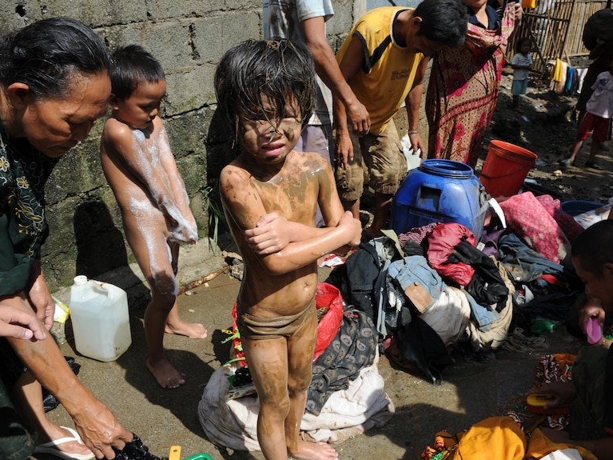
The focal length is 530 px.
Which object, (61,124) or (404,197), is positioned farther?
(404,197)

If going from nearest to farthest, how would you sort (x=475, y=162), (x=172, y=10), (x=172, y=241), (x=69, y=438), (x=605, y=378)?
(x=605, y=378) → (x=69, y=438) → (x=172, y=241) → (x=172, y=10) → (x=475, y=162)

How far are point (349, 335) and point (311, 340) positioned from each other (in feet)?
3.36

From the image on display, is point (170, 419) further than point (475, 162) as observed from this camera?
No

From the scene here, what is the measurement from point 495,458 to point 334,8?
416 cm

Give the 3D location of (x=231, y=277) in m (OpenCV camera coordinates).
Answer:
(-0.61, 0.39, 4.37)

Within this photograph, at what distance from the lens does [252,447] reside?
2.77 metres

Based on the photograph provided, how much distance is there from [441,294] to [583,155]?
219 inches

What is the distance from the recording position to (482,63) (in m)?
4.73

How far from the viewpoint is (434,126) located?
16.4 ft

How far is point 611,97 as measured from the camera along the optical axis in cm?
706

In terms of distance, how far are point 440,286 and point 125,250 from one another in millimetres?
2316

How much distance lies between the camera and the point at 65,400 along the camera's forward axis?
176cm

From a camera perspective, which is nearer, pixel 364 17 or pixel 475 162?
pixel 364 17

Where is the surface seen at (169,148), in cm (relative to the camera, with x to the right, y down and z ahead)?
(-82, -49, 321)

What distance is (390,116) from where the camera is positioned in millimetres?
4418

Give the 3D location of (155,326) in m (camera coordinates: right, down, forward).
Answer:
(-0.88, 0.56, 3.12)

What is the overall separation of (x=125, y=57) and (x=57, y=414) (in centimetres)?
199

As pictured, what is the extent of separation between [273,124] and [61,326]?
2.45 metres

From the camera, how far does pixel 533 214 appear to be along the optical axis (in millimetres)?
4373

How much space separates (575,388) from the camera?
2714 mm

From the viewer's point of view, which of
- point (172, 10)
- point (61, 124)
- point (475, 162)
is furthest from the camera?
point (475, 162)

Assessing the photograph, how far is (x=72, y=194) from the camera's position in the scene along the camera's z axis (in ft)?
11.9
